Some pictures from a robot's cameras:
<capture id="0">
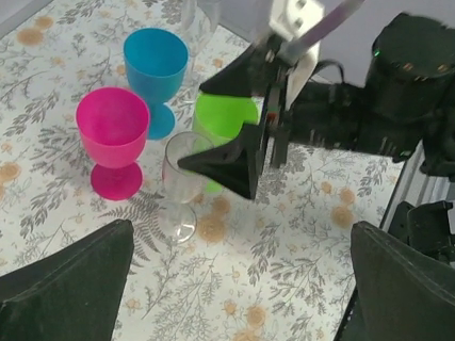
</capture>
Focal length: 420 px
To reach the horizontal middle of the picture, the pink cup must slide right.
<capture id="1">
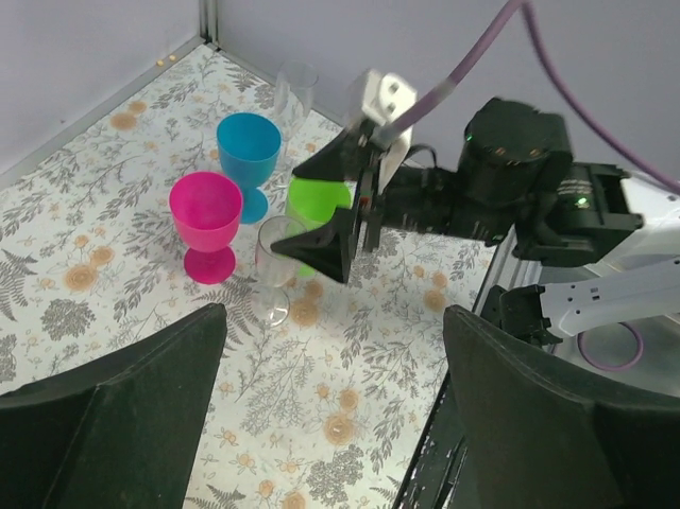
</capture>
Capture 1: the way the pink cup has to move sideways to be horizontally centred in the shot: right.
